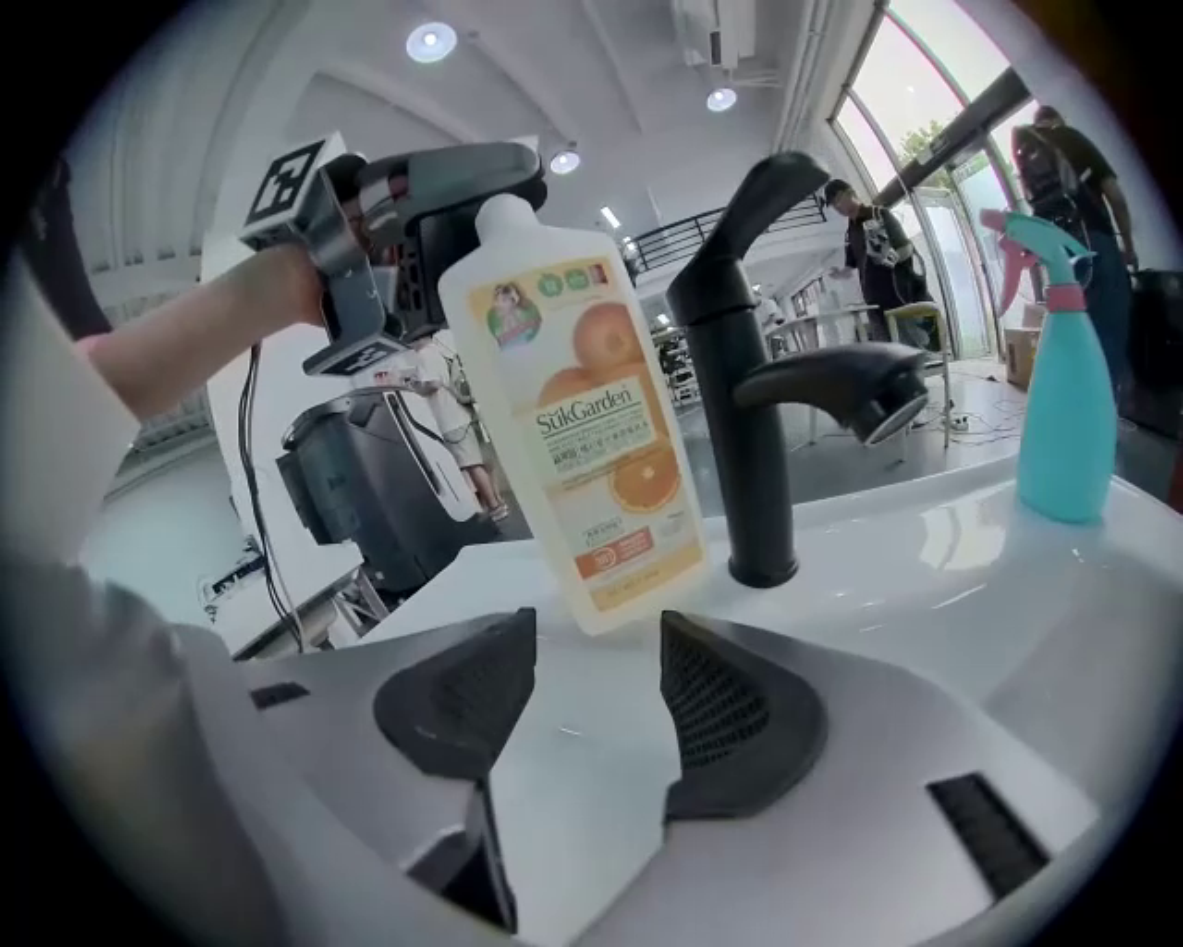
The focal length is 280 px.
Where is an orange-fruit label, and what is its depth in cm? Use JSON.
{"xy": [579, 417], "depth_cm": 13.5}
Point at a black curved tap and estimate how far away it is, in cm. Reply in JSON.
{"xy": [762, 370], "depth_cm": 10.1}
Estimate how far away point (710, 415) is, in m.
0.139
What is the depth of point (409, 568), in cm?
107.1
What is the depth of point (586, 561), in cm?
14.9
